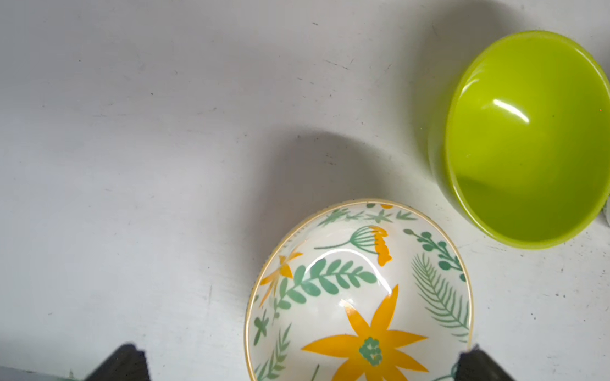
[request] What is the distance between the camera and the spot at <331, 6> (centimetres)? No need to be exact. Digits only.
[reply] 22
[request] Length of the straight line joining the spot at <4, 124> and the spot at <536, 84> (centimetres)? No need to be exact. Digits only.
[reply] 31
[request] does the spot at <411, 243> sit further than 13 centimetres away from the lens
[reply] yes
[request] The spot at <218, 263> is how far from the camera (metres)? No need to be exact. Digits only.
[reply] 0.23
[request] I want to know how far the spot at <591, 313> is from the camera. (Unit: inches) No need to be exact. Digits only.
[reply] 11
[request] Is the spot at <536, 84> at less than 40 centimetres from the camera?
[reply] yes
